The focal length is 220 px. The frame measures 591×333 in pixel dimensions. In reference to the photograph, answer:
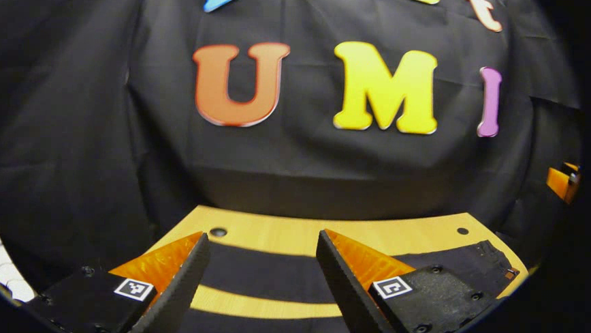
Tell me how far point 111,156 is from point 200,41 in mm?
537

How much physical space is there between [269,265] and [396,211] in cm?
45.5

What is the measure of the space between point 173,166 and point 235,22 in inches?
23.30

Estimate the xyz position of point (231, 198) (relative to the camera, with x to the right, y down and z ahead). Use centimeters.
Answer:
(-20.0, 12.0, 66.7)

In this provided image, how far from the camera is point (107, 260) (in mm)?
494

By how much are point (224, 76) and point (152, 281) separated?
2.120ft

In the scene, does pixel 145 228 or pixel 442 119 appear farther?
pixel 145 228

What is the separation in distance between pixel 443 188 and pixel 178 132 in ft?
2.998

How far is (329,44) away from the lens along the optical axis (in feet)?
1.748

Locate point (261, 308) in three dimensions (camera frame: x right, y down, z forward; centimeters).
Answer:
(-4.8, 29.2, 30.9)

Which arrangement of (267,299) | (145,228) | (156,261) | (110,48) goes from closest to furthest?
1. (156,261)
2. (267,299)
3. (110,48)
4. (145,228)

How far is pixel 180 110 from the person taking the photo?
600 millimetres

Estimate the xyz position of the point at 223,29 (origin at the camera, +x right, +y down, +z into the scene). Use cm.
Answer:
(-22.1, -50.6, 54.8)

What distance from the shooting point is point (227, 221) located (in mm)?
633

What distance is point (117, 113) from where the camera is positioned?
527 mm

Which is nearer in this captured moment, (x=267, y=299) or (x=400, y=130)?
(x=267, y=299)

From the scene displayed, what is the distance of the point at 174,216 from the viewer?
2.346ft

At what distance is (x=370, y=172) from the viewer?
617mm

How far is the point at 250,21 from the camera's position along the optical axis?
538mm

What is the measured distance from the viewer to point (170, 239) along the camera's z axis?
484mm

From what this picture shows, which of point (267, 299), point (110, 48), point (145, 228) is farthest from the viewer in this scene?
point (145, 228)

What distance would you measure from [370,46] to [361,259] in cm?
63.5

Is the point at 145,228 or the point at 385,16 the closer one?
the point at 385,16
